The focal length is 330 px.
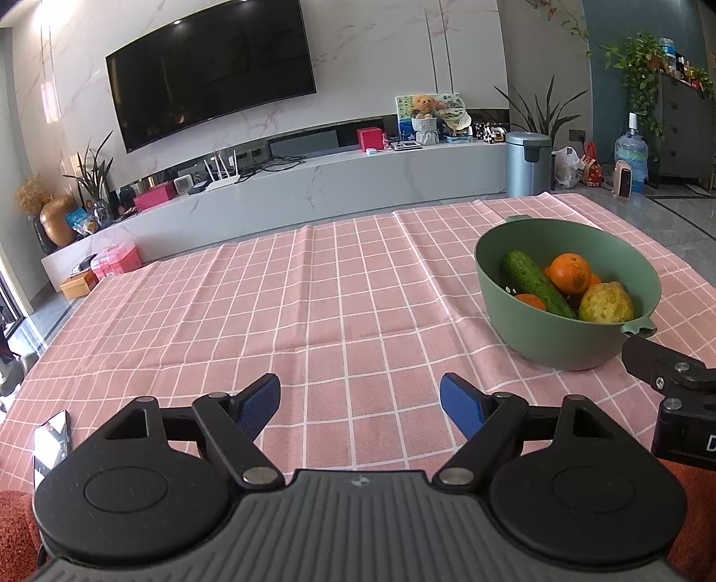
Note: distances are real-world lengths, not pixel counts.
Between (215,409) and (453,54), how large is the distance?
2124 millimetres

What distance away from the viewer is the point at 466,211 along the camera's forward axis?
0.58 m

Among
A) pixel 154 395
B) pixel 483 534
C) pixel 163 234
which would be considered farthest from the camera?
pixel 163 234

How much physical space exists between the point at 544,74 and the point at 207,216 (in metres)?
2.31

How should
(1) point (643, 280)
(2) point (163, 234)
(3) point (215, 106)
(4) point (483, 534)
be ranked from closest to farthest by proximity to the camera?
1. (4) point (483, 534)
2. (1) point (643, 280)
3. (3) point (215, 106)
4. (2) point (163, 234)

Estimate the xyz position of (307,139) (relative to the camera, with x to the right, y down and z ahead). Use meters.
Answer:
(-0.309, -0.931, 1.778)

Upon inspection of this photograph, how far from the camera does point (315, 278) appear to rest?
463 mm

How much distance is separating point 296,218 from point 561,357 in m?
1.67

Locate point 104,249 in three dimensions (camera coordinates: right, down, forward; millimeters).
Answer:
(-1605, -307, 1623)

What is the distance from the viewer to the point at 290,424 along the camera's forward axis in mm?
267

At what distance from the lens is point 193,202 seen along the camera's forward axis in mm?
1617

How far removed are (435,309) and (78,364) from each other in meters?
0.52

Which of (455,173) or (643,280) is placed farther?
(455,173)

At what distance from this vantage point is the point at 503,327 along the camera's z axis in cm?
27.2

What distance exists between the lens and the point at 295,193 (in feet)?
5.49

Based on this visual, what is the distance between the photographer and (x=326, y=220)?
1.75m

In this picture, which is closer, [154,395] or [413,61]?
[154,395]

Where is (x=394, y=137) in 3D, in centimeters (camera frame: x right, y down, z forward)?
(20.6, -95.6, 181.3)

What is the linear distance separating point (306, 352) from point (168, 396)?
0.16 m

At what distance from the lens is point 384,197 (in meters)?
1.74

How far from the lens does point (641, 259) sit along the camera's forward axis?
0.818 feet

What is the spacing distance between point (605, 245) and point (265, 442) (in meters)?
0.40

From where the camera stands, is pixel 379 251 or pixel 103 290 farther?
pixel 103 290
